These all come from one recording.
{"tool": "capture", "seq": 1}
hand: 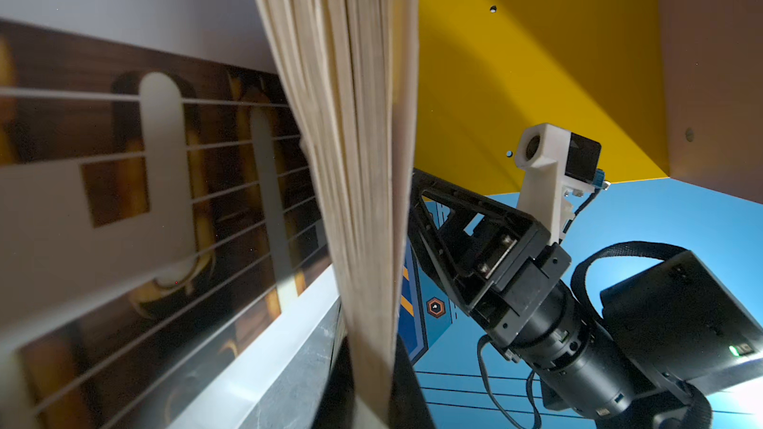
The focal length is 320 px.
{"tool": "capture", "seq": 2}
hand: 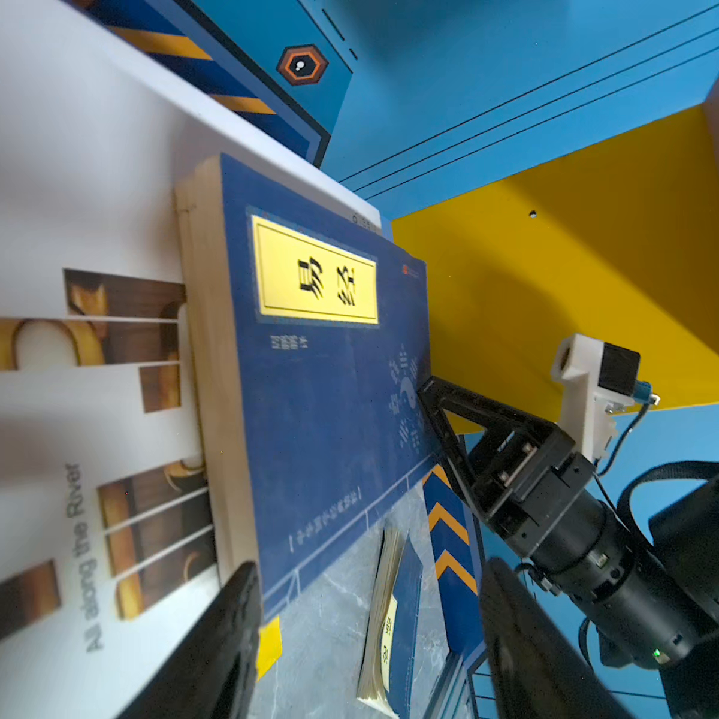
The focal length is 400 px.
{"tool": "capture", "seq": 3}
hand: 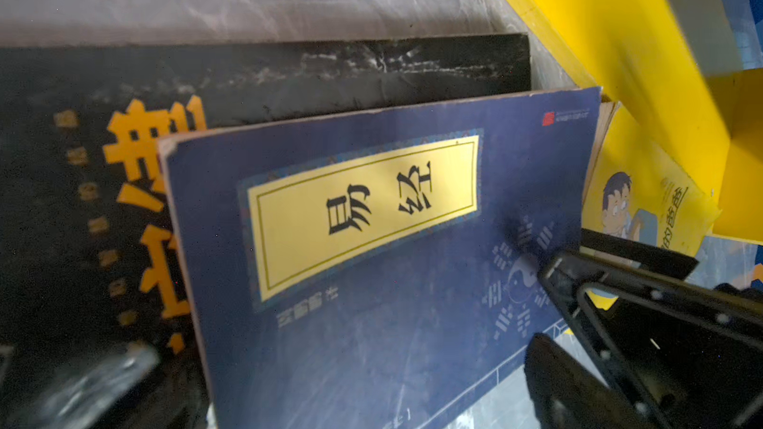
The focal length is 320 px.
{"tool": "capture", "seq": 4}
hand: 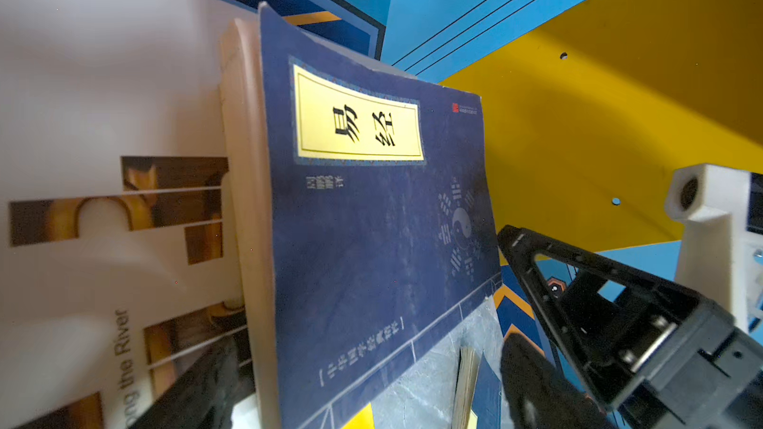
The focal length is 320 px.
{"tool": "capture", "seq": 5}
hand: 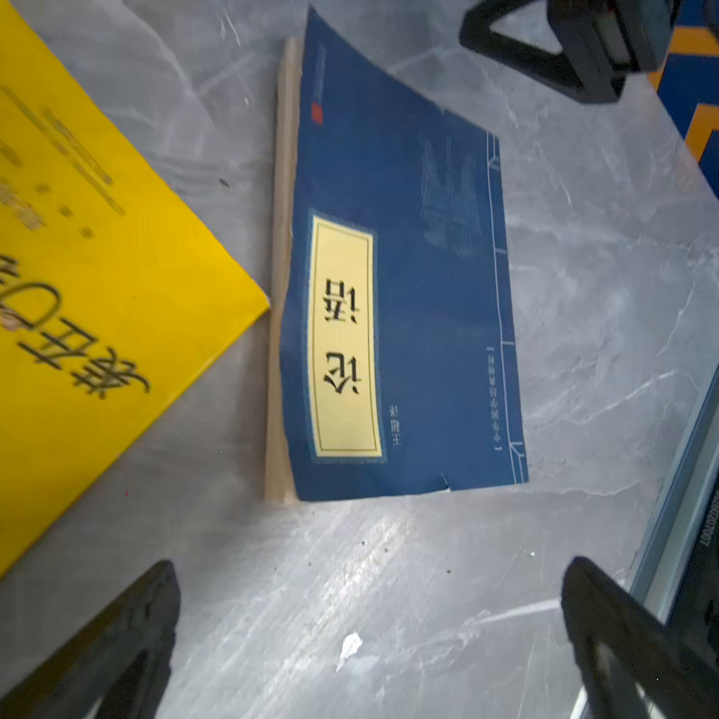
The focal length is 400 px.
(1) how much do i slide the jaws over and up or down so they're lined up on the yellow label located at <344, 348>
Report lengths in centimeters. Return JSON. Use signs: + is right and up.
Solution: {"right_cm": -1.0, "up_cm": 1.4}
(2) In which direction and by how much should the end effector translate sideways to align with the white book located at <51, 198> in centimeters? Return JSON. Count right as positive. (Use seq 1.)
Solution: {"right_cm": -5.8}
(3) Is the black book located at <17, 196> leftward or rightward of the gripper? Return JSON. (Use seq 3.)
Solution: {"answer": "left"}
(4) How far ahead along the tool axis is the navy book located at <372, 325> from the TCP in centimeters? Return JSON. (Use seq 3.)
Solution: {"answer_cm": 1.5}
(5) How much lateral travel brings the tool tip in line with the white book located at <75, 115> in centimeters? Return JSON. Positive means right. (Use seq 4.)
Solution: {"right_cm": -9.0}
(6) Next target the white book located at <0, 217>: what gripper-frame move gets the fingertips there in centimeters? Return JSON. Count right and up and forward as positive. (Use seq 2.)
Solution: {"right_cm": -8.2, "up_cm": 7.3, "forward_cm": 3.3}
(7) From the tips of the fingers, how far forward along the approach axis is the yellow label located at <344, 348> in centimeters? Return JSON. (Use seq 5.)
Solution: {"answer_cm": 9.0}
